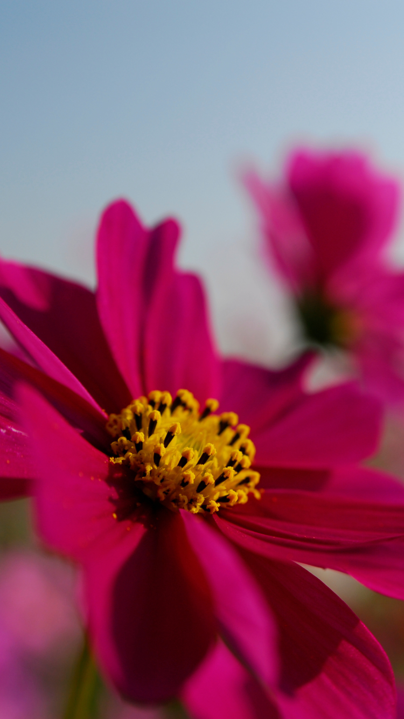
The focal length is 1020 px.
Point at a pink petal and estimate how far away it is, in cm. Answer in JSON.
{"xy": [120, 562], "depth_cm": 7.3}
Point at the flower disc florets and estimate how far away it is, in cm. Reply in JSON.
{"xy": [184, 451], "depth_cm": 9.4}
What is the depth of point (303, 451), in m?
0.11
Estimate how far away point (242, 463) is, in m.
0.10
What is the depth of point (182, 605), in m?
0.07
